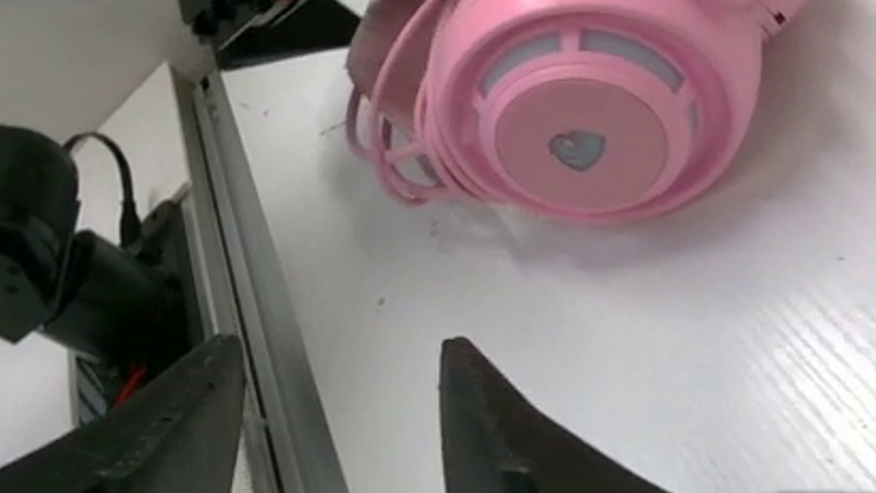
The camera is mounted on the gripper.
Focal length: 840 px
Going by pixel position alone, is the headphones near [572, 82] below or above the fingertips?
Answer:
above
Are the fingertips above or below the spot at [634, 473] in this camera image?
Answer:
above
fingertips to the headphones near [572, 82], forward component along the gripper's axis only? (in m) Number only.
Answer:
0.118
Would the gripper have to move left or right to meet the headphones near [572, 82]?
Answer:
right
